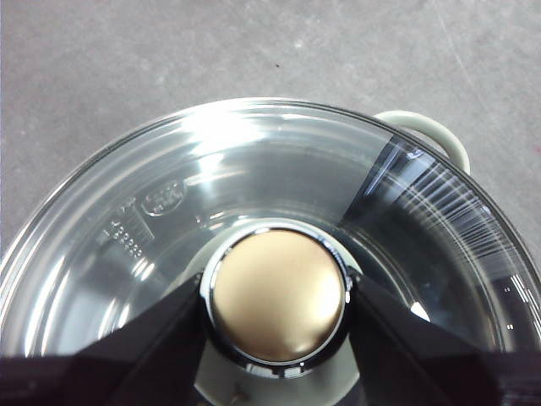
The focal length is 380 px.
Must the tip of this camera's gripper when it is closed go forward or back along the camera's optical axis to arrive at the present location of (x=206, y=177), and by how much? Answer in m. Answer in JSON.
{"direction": "forward", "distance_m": 0.091}

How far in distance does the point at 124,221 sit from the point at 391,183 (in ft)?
0.50

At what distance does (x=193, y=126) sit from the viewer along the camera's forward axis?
0.21 m

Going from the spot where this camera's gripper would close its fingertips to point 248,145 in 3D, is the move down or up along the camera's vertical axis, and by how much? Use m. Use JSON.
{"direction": "up", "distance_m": 0.061}

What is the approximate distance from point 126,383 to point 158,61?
1.306 ft

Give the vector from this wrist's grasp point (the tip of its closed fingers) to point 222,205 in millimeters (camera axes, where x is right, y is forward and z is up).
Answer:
(-33, 100, 25)

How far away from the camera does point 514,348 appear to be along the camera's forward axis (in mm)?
179

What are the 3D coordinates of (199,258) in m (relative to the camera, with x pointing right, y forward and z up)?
(-0.029, 0.143, -0.020)

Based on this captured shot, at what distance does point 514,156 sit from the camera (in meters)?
0.37

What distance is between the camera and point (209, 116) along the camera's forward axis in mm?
215

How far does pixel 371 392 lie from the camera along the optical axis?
101 millimetres

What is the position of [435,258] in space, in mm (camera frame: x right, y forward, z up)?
(89, 216, -31)

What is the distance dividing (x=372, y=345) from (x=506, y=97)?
1.311 ft

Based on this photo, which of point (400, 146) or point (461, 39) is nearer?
point (400, 146)

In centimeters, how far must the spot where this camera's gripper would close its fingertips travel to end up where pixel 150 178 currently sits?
11.3

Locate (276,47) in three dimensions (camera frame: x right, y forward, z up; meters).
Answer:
(0.000, 0.424, 0.171)

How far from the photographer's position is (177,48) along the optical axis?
1.374 feet

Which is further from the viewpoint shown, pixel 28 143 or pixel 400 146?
pixel 28 143

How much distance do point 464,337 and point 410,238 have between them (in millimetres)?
58

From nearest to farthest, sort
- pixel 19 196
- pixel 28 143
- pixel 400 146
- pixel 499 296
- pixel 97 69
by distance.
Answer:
pixel 499 296, pixel 400 146, pixel 19 196, pixel 28 143, pixel 97 69

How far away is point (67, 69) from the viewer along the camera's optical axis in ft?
1.33

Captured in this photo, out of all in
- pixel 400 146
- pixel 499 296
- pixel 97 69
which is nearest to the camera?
pixel 499 296

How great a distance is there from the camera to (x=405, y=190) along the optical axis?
21.8 cm

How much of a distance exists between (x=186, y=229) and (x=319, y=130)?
0.323 ft

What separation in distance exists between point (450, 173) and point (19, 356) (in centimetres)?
22.6

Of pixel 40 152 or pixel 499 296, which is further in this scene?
pixel 40 152

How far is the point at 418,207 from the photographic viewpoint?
0.710ft
